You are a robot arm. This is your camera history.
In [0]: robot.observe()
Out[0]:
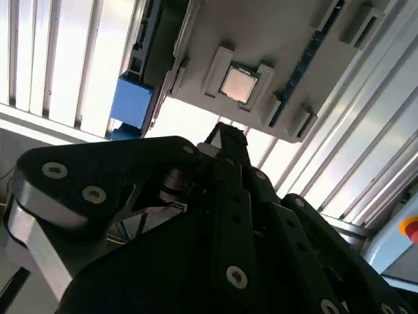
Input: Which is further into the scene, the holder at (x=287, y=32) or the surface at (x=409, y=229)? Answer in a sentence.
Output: The farther one is the surface at (x=409, y=229).
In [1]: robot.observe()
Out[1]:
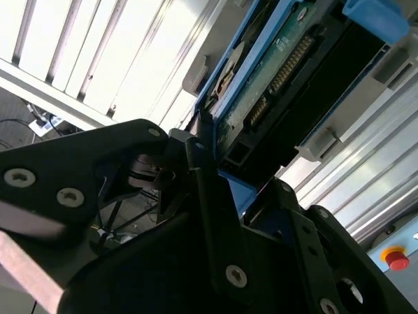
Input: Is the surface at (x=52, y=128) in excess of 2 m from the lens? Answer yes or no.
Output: no
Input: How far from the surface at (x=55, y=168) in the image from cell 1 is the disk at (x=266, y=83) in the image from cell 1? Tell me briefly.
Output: Approximately 0.084 m.
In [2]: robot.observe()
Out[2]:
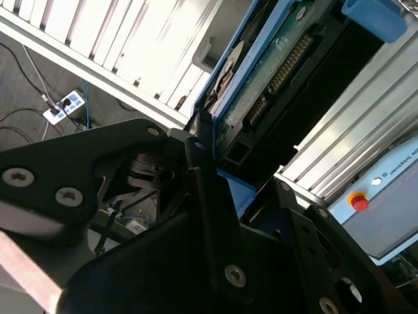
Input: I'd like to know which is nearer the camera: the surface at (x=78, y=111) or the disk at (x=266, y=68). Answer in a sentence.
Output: Pretty sure it's the disk at (x=266, y=68).
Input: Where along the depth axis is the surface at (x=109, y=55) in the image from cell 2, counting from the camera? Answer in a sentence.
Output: That's 0.444 m.
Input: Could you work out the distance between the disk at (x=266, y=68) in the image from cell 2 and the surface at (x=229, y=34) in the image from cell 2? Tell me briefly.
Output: Best guess: 0.321 m.
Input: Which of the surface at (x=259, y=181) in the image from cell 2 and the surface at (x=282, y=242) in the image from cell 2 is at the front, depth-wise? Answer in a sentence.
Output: The closer one is the surface at (x=282, y=242) in the image from cell 2.
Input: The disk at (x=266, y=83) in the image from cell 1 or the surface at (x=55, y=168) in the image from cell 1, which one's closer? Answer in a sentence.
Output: The surface at (x=55, y=168) in the image from cell 1 is in front.
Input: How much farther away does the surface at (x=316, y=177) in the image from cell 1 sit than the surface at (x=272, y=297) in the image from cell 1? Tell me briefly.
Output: By about 0.328 m.
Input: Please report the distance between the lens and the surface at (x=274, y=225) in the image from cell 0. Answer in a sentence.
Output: I'd estimate 0.092 m.
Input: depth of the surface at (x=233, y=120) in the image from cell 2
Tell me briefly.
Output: Somewhere near 0.133 m.
